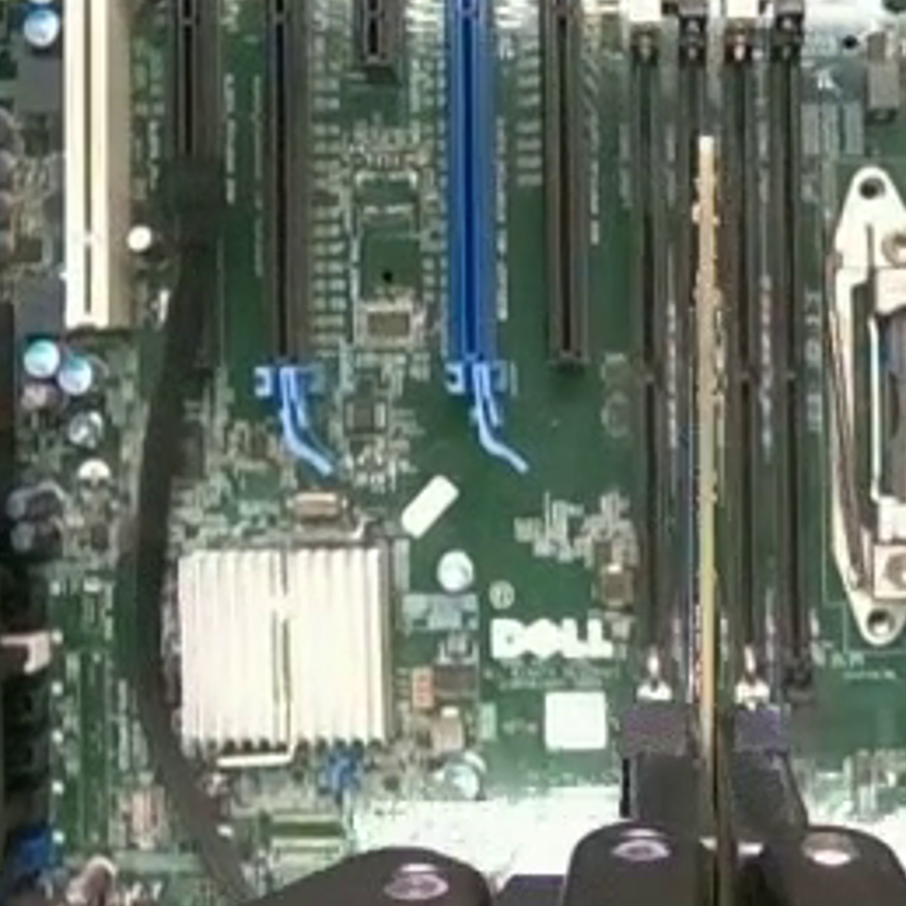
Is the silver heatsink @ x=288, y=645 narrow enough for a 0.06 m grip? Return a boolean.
true
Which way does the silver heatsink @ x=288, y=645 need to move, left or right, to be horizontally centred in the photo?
right
